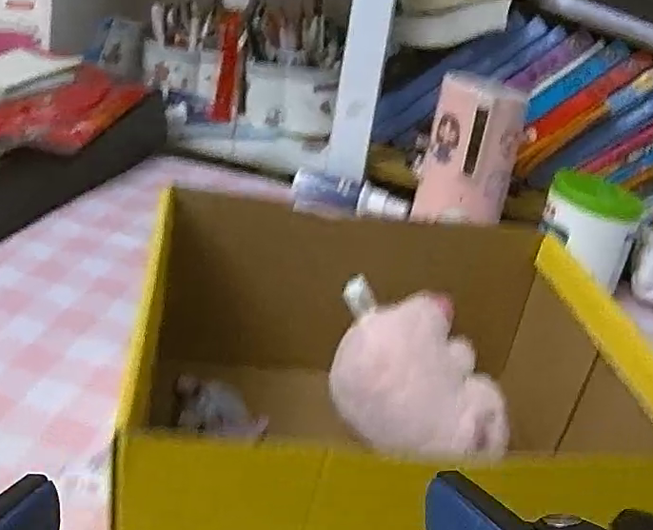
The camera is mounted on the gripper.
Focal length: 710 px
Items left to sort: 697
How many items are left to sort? There are 697 items left to sort.
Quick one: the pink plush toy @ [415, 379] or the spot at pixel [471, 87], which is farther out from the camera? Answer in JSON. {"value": "spot at pixel [471, 87]"}
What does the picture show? An open cardboard box holding a pink plush toy and a small greyish toy sits on a checked tablecloth, with books, pen holders and containers behind it.
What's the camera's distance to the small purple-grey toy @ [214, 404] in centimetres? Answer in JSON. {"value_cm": 34.2}
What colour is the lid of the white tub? Bright green.
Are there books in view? Yes, there are books on the shelf in the background.
